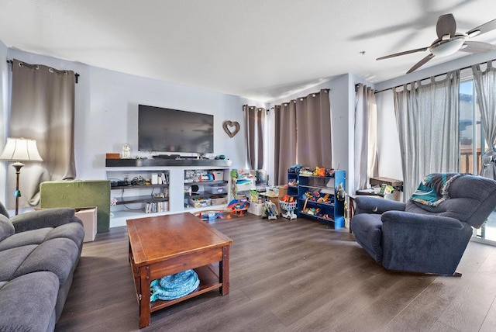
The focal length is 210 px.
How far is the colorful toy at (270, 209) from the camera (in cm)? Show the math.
Edges: (270, 200), (270, 219)
Real size ≈ 34.9 cm
Size in pixels = 219 − 200 = 19 px
Distance = focal length × real size ÷ size in pixels = 210 × 34.9 ÷ 19 = 385.7 cm
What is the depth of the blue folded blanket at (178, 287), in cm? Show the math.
Edges: (150, 294), (199, 280)
Real size ≈ 38.0 cm
Size in pixels = √((199 − 150)² + (294 − 280)²) = 51 px
Distance = focal length × real size ÷ size in pixels = 210 × 38.0 ÷ 51 = 156.5 cm
